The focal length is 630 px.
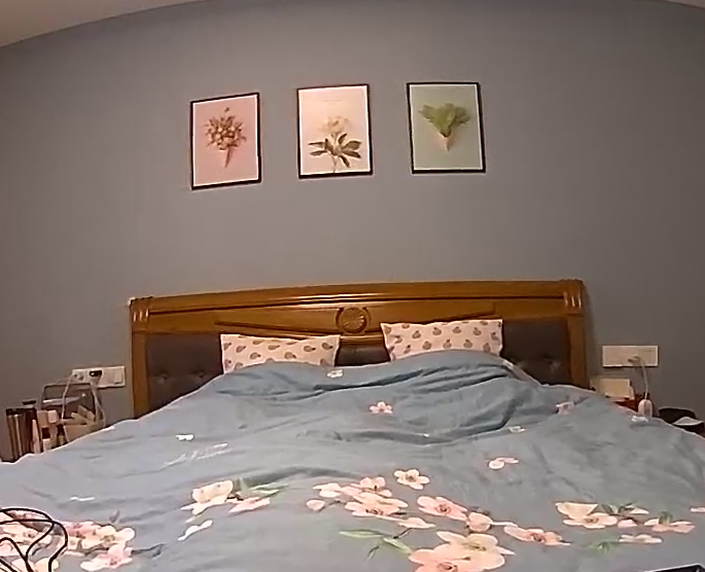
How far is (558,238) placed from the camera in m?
2.485

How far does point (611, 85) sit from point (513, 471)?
2012mm

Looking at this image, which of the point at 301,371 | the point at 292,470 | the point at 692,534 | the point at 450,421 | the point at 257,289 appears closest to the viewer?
the point at 692,534

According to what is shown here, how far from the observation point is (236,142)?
2.582 m

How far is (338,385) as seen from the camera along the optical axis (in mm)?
2069

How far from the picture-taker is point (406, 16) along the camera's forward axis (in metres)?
2.590

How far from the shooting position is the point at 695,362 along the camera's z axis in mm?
2422

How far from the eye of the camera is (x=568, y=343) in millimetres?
2351

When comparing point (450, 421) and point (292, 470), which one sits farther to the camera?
point (450, 421)

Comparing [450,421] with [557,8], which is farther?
[557,8]

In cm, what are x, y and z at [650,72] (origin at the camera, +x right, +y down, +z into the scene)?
(130.0, -101.7, 251.8)

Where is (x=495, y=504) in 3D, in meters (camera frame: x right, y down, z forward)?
(0.229, 0.343, 0.949)

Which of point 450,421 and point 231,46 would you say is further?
point 231,46

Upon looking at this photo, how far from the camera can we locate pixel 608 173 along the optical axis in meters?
2.494

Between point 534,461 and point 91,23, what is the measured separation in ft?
8.934

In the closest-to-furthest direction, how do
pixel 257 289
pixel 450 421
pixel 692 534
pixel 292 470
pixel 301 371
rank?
pixel 692 534
pixel 292 470
pixel 450 421
pixel 301 371
pixel 257 289

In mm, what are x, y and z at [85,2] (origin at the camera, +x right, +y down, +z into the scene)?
(-1177, -1332, 2485)

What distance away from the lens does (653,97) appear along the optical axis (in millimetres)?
2509

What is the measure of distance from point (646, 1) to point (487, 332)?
5.939 ft

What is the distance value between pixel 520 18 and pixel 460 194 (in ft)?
2.914

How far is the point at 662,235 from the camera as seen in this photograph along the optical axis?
2.463 meters

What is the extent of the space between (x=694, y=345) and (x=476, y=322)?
3.354 feet

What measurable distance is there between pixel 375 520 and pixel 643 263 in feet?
6.982
